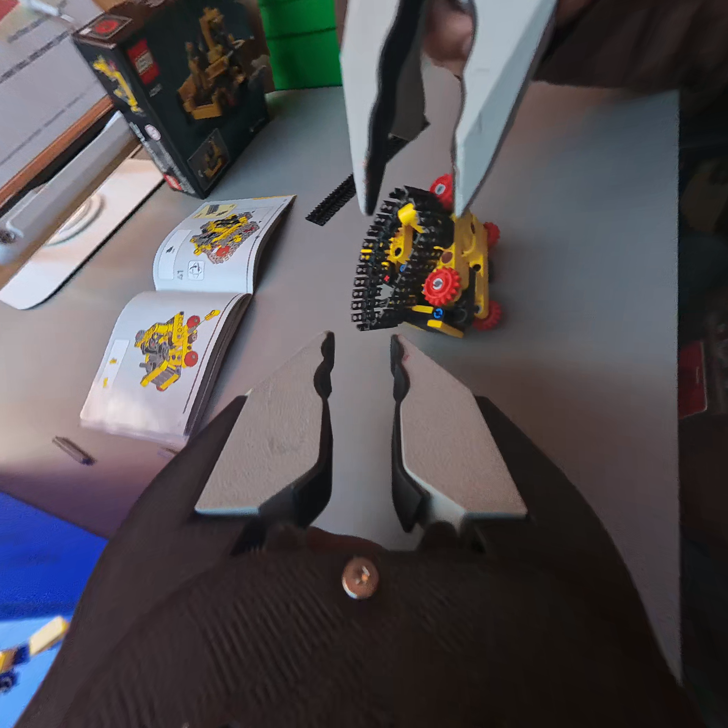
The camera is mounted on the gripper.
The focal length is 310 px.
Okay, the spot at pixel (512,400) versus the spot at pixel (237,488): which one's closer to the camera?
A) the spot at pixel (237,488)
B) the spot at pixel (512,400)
A

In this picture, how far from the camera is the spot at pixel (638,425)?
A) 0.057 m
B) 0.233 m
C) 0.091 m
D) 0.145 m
D

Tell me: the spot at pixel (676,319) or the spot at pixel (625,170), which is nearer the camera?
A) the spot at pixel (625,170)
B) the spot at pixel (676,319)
B

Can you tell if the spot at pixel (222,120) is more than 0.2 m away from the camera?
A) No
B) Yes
B

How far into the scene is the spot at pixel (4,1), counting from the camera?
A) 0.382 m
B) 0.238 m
B

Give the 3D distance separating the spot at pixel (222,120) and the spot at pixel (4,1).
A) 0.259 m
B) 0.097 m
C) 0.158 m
C

